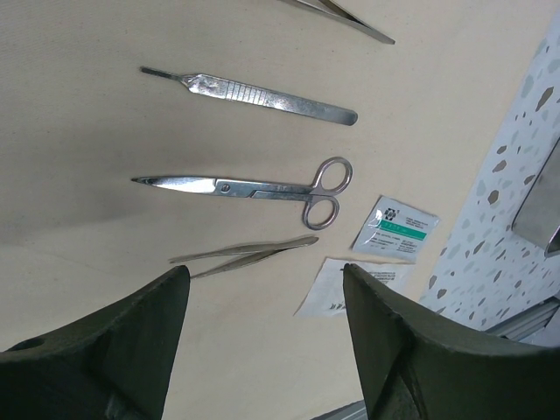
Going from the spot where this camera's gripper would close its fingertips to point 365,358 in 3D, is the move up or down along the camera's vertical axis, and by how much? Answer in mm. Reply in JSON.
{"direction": "down", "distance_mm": 25}

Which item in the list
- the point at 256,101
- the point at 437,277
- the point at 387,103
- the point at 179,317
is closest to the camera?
the point at 179,317

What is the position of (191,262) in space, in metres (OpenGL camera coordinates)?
(-0.056, -0.030, -0.201)

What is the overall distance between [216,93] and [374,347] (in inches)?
5.06

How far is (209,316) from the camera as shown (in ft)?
0.750

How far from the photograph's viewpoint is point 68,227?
0.158 metres

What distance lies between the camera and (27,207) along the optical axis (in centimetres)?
14.6

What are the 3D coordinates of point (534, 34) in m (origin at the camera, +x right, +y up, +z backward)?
(0.186, 0.133, -0.253)

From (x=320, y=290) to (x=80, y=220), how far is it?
17.8cm

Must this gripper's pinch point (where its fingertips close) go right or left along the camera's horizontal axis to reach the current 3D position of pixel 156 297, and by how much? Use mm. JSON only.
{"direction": "left", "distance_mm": 33}

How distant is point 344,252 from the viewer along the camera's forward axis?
10.52 inches

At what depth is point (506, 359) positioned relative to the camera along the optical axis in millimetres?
44

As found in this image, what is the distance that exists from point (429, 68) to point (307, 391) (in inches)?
12.30

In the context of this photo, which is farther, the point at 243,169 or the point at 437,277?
the point at 437,277

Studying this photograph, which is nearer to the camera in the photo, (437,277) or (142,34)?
(142,34)

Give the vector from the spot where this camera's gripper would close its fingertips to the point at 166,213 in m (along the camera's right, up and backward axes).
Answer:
(-0.054, 0.024, -0.031)

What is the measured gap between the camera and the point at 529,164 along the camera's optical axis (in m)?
0.362

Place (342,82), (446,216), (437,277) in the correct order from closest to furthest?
1. (342,82)
2. (446,216)
3. (437,277)

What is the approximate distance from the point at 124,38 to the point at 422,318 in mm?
146

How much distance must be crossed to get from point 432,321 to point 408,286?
0.914 feet

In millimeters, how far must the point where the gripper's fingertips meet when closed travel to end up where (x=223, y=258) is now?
71

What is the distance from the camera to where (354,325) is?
128 millimetres

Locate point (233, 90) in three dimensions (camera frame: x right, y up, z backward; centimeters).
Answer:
(-2.5, 5.9, -16.4)

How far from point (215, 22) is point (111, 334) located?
13.1 cm

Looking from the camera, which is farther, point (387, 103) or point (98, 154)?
point (387, 103)

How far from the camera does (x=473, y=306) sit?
1.592ft

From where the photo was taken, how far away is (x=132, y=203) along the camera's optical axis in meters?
0.167
